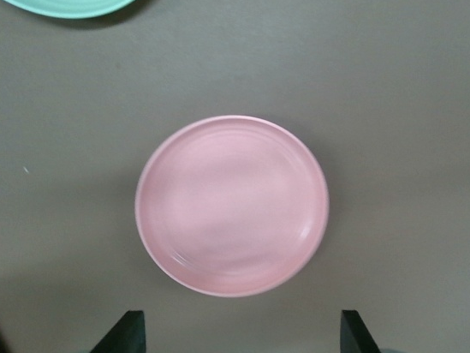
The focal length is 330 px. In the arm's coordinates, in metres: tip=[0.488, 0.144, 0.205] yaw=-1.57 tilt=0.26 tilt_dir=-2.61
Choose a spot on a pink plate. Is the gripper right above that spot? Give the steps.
Pink plate: pixel (232, 205)
Going straight down, the gripper lands at: (229, 192)
Error right in the picture: about 0.002 m
Error up in the picture: about -0.014 m
Picture right, in the arm's axes = (cos(yaw), sin(yaw)) = (cos(-1.57), sin(-1.57)) = (0.001, -1.000)
Picture up, in the arm's axes = (-sin(yaw), cos(yaw)) = (1.000, 0.001)
Move = error right * picture right + error up * picture up = 0.002 * (0.001, -1.000) + (-0.014) * (1.000, 0.001) = (-0.014, -0.002) m
Goal = tip + move = (0.488, 0.144) + (-0.014, -0.002) = (0.474, 0.142) m
Distance to move = sqrt((-0.014)^2 + (-0.002)^2) = 0.014 m
Lined up (within 0.02 m)? 0.014 < 0.02, so yes
